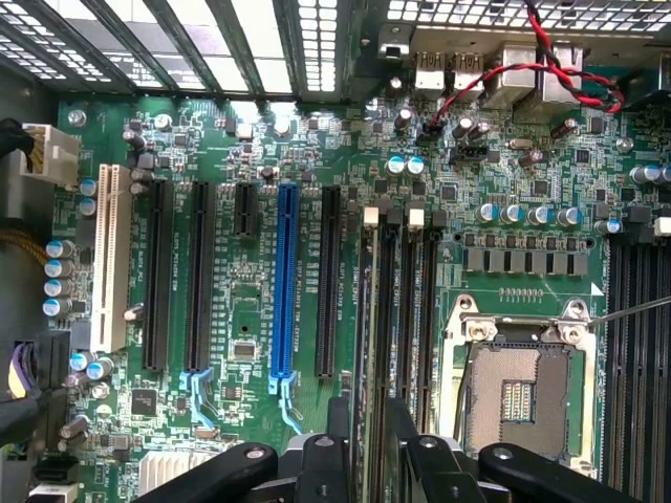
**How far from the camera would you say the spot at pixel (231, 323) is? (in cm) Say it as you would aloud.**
twenty centimetres

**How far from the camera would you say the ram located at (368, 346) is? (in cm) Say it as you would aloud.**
twenty centimetres

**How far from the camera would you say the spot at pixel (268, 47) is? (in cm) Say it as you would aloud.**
sixteen centimetres

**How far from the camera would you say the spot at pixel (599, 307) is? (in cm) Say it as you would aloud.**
twenty centimetres

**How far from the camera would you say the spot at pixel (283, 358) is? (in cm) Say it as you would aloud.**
nineteen centimetres

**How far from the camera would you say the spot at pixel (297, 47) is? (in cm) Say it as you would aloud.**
fifteen centimetres

